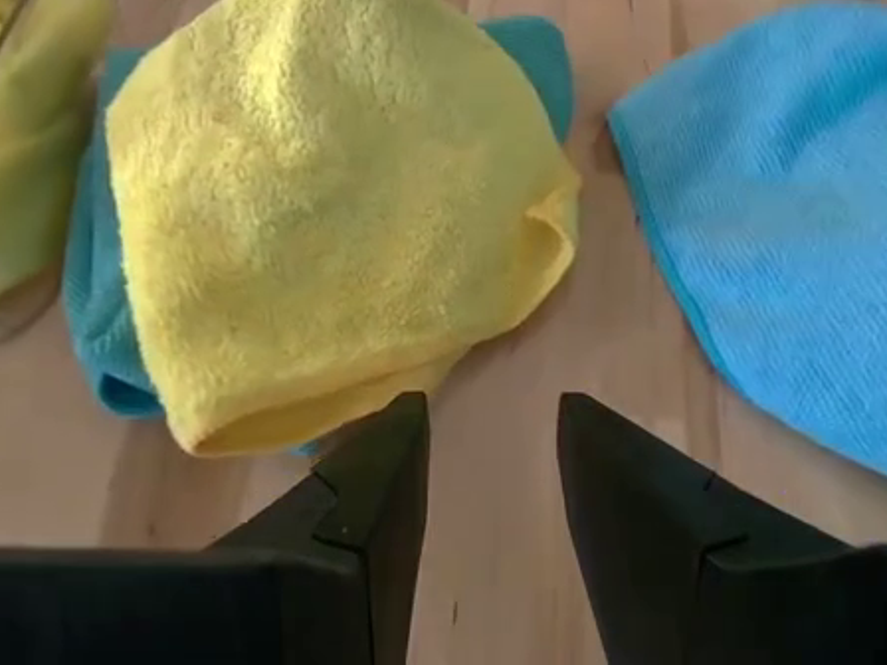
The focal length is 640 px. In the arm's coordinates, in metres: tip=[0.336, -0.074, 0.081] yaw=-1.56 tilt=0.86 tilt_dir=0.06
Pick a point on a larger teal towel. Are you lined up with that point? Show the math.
Larger teal towel: at (844, 147)
Spot straight below the gripper: (494, 531)
Offset right in the picture ≈ 0.117 m
Offset up in the picture ≈ 0.113 m
Picture right, in the arm's axes = (cos(yaw), sin(yaw)) = (cos(-1.56), sin(-1.56)) = (0.011, -1.000)
Picture up, in the arm's axes = (-sin(yaw), cos(yaw)) = (1.000, 0.011)
Move = offset right × picture right + offset up × picture up = 0.117 × (0.011, -1.000) + 0.113 × (1.000, 0.011) = (0.114, -0.116) m
Target = tip + move = (0.336, -0.074) + (0.114, -0.116) = (0.450, -0.190) m
Distance to move = √(0.114² + (-0.116)²) = 0.163 m
Lined up (within 0.02 m)? 0.163 ≥ 0.02, so no
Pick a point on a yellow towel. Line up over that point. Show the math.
Yellow towel: at (347, 179)
Spot straight below the gripper: (494, 531)
Offset right in the picture ≈ -0.041 m
Offset up in the picture ≈ 0.089 m
Picture right, in the arm's axes = (cos(yaw), sin(yaw)) = (cos(-1.56), sin(-1.56)) = (0.011, -1.000)
Picture up, in the arm's axes = (-sin(yaw), cos(yaw)) = (1.000, 0.011)
Move = offset right × picture right + offset up × picture up = -0.041 × (0.011, -1.000) + 0.089 × (1.000, 0.011) = (0.089, 0.042) m
Target = tip + move = (0.336, -0.074) + (0.089, 0.042) = (0.425, -0.032) m
Distance to move = √(0.089² + 0.042²) = 0.098 m
Already lined up (within 0.02 m)? 0.098 ≥ 0.02, so no
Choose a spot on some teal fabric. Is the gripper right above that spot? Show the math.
Teal fabric: at (527, 34)
Spot straight below the gripper: (494, 531)
Offset right in the picture ≈ 0.019 m
Offset up in the picture ≈ 0.184 m
Picture right, in the arm's axes = (cos(yaw), sin(yaw)) = (cos(-1.56), sin(-1.56)) = (0.011, -1.000)
Picture up, in the arm's axes = (-sin(yaw), cos(yaw)) = (1.000, 0.011)
Move = offset right × picture right + offset up × picture up = 0.019 × (0.011, -1.000) + 0.184 × (1.000, 0.011) = (0.184, -0.017) m
Target = tip + move = (0.336, -0.074) + (0.184, -0.017) = (0.520, -0.091) m
Distance to move = √(0.184² + (-0.017)²) = 0.185 m
Lined up (within 0.02 m)? 0.185 ≥ 0.02, so no
